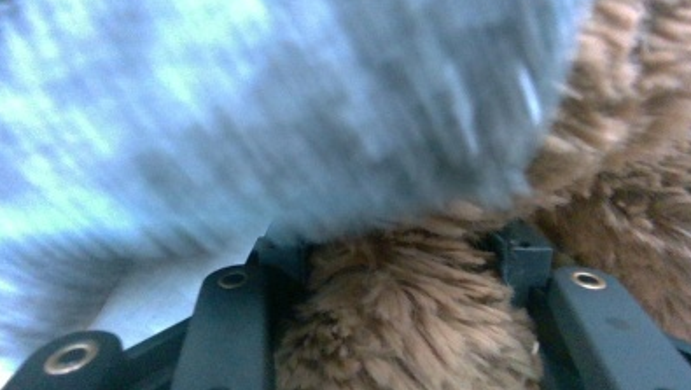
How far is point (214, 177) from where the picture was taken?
8.6 cm
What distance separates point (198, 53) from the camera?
7.6 cm
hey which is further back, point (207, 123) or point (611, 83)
point (207, 123)
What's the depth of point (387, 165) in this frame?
7.0 cm
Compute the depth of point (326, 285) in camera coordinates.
7.7 cm
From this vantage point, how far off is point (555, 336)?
6.3 cm
